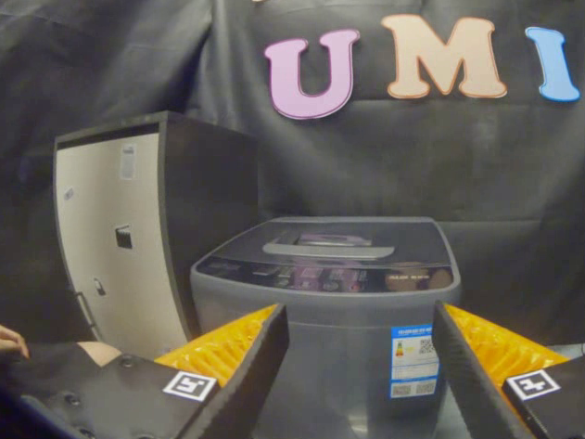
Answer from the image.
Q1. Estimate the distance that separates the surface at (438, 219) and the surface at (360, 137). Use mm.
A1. 345 millimetres

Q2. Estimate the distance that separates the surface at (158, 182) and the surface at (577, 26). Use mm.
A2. 1291 millimetres

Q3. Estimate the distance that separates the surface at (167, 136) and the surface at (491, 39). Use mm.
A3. 907 millimetres

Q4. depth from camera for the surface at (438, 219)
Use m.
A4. 0.769 metres

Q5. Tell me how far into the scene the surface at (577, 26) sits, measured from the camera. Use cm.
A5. 44.9 centimetres

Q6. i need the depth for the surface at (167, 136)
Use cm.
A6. 41.4 centimetres

